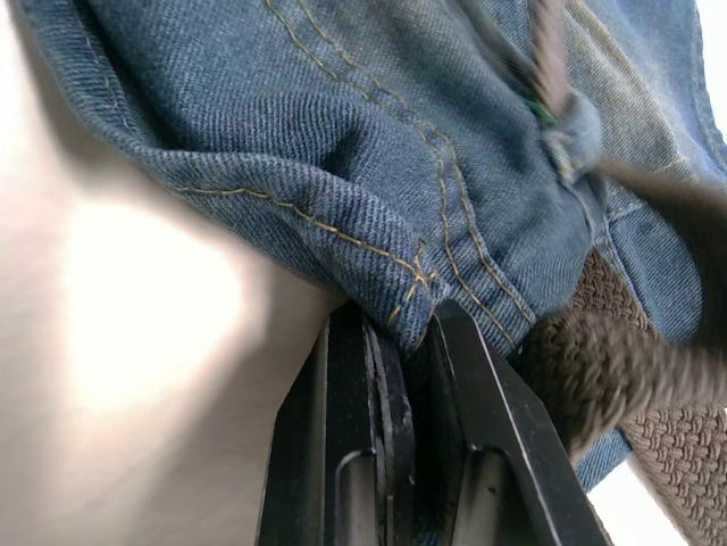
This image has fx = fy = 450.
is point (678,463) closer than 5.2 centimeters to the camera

no

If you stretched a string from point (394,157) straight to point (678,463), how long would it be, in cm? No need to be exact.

12 centimeters

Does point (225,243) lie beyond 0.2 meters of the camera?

no

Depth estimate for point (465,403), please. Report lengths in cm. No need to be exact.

6 centimeters

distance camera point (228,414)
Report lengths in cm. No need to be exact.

8 centimeters

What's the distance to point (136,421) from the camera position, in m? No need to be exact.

0.08 meters

